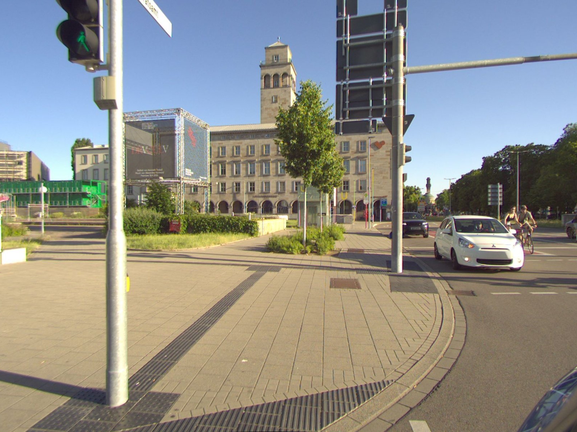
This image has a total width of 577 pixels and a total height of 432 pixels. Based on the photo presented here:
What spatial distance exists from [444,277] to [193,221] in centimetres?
1573

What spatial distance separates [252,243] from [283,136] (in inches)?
187

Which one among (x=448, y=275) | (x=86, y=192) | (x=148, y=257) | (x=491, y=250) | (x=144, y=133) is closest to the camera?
(x=448, y=275)

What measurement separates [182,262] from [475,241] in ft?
26.4

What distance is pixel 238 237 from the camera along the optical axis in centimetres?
1817

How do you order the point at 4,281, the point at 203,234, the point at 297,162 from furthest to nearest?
the point at 203,234 → the point at 297,162 → the point at 4,281

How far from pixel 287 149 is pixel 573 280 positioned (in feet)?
30.4

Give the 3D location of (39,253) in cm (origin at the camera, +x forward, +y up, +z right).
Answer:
(1277, -134, -911)

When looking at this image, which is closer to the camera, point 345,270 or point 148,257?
point 345,270

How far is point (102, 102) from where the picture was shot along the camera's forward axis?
272cm

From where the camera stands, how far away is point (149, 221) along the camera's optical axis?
21155mm

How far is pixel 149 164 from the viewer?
26124 millimetres

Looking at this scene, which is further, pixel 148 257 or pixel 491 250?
pixel 148 257

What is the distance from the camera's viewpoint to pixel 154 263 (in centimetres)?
1005

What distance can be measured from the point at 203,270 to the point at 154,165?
751 inches

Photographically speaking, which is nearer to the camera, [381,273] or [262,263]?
[381,273]

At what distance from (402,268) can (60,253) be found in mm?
11605

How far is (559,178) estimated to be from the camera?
223ft

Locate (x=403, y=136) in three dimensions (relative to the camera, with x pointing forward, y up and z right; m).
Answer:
(9.51, 2.01, 3.02)

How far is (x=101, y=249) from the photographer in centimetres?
1368

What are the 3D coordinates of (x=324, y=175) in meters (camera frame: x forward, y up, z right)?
(20.55, 2.26, 2.01)

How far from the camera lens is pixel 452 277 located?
860cm

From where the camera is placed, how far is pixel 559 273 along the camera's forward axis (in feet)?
29.5
